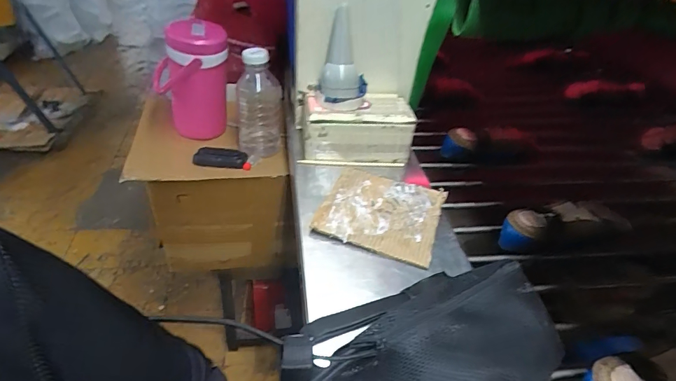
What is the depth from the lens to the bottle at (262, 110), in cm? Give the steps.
Edges: (257, 46), (257, 160)
Actual span across the view ≈ 23.8 cm
Span in pixels = 160 − 46 = 114 px
Focal length ≈ 400 px
Depth = focal length × actual span / span in pixels = 400 × 23.8 / 114 = 83.5 cm
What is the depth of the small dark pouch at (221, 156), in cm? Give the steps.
Edges: (193, 155), (248, 160)
Actual span across the view ≈ 11.4 cm
Span in pixels = √((248 − 193)² + (160 − 155)²) = 55 px
Depth = focal length × actual span / span in pixels = 400 × 11.4 / 55 = 82.9 cm
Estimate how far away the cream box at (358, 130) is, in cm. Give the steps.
Edges: (302, 124), (415, 130)
Actual span across the view ≈ 21.2 cm
Span in pixels = √((415 − 302)² + (130 − 124)²) = 113 px
Depth = focal length × actual span / span in pixels = 400 × 21.2 / 113 = 75.0 cm
